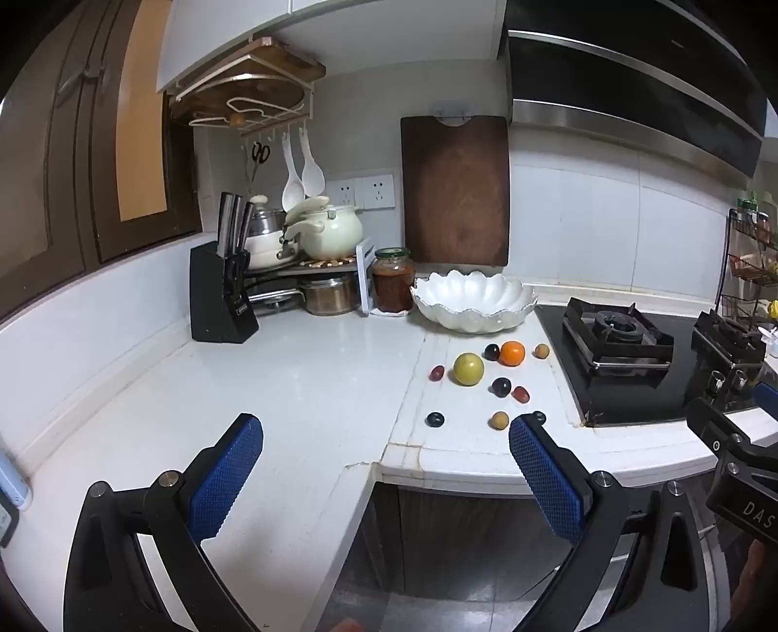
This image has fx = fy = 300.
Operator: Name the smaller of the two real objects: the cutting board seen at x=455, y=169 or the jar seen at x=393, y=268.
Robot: The jar.
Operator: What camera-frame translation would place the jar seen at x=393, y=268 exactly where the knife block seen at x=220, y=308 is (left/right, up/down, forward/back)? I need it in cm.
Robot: Left by 38.0 cm, down by 9.1 cm, back by 7.8 cm.
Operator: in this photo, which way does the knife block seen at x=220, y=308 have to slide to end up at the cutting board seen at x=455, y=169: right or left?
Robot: Right.
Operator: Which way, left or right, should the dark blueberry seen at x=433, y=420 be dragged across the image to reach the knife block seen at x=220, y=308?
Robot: Left.
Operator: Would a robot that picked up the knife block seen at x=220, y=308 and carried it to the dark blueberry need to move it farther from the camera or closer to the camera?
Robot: Closer.
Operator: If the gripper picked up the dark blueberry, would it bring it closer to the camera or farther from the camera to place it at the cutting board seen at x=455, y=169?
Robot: Farther.
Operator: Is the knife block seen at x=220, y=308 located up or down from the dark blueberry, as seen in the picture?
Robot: Up.
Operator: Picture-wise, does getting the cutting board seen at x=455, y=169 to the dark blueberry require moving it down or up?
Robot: Down.
